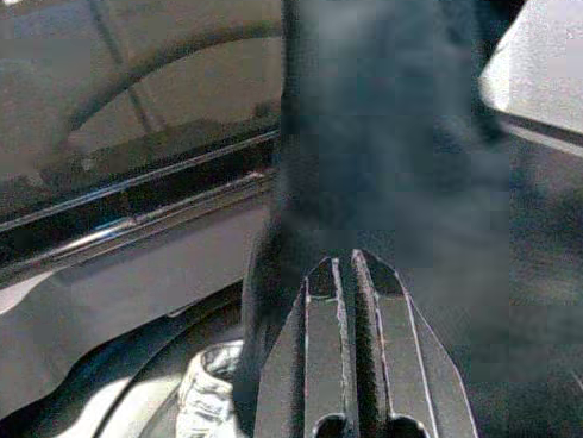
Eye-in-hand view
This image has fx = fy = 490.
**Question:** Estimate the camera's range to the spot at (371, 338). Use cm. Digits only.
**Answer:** 7.9

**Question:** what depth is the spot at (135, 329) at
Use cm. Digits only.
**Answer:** 35.5

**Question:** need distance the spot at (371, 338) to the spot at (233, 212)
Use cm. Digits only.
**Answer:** 26.2

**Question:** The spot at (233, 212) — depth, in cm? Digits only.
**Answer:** 33.4

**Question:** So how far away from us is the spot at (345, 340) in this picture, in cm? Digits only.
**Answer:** 8.0

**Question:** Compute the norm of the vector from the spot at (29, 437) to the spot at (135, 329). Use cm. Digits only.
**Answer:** 9.2

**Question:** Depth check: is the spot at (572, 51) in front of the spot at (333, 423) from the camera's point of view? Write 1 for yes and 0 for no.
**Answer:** 0

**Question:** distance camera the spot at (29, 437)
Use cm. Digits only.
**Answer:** 30.7

